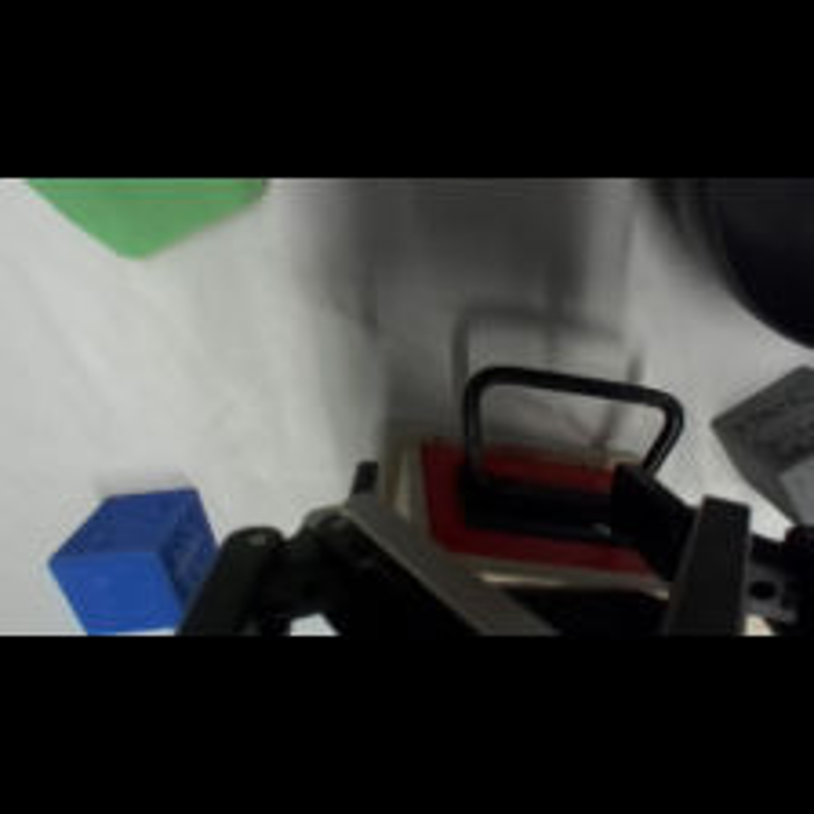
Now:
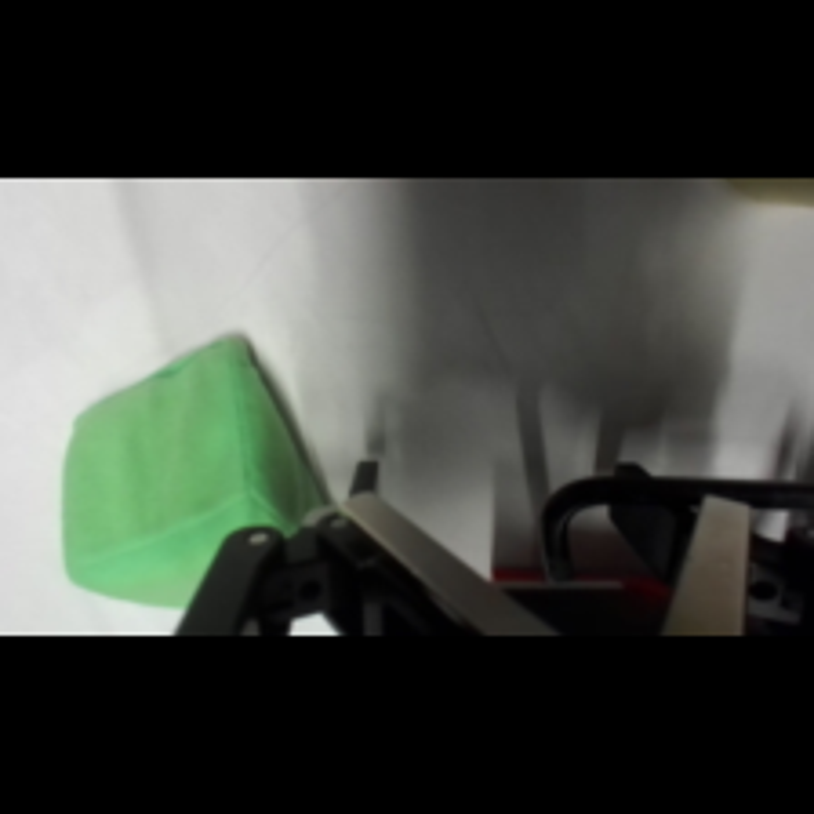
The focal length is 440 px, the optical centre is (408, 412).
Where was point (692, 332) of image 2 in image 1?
out of view
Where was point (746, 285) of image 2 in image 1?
out of view
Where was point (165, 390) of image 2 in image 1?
out of view
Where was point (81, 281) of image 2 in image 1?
out of view
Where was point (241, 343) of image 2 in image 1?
out of view
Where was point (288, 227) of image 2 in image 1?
out of view
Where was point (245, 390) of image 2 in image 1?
out of view
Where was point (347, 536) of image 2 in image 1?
on the gripper
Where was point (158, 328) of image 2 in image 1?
out of view
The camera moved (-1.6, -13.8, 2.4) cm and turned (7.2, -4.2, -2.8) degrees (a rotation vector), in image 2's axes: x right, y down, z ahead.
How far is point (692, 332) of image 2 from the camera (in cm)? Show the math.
Match in image 1: out of view, so can't triangulate
Depth by eye ≈ 15.2 cm
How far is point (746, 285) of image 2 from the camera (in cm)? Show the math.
Match in image 1: out of view, so can't triangulate
Depth by eye ≈ 14.5 cm
